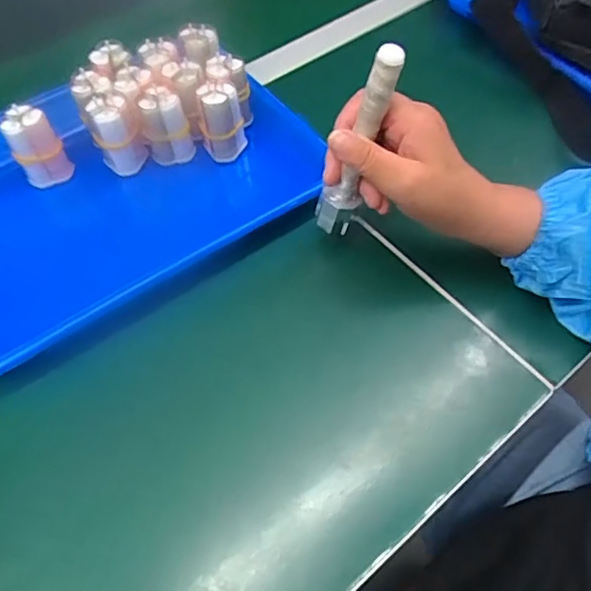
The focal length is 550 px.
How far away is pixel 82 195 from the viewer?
1.664ft

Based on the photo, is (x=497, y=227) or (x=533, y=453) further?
(x=533, y=453)

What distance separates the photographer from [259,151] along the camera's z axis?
52.4cm

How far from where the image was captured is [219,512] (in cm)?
54.0

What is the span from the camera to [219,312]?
47.8cm

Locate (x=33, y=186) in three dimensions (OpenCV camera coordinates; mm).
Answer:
(-230, -96, 495)

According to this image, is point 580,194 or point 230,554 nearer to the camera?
point 580,194

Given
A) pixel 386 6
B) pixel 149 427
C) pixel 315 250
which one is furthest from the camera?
pixel 386 6

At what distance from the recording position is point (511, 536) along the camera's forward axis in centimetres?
35.1

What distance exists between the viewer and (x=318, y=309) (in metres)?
0.484

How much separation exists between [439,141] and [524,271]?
0.127 meters

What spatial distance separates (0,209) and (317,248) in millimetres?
277

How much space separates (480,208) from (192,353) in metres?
0.273

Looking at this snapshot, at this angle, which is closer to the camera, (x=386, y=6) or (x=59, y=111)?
(x=59, y=111)

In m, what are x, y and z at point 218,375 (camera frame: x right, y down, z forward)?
(-0.071, 0.074, 0.513)

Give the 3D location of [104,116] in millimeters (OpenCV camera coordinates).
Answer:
(-153, -144, 450)

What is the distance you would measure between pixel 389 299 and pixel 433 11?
0.382 metres

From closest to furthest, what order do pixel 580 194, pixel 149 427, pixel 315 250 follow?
1. pixel 580 194
2. pixel 315 250
3. pixel 149 427

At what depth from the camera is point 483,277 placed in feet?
1.453

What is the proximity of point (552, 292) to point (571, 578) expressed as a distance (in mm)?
199

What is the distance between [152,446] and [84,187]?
9.57 inches

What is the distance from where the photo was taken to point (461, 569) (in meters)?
0.379

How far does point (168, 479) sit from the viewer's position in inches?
20.43
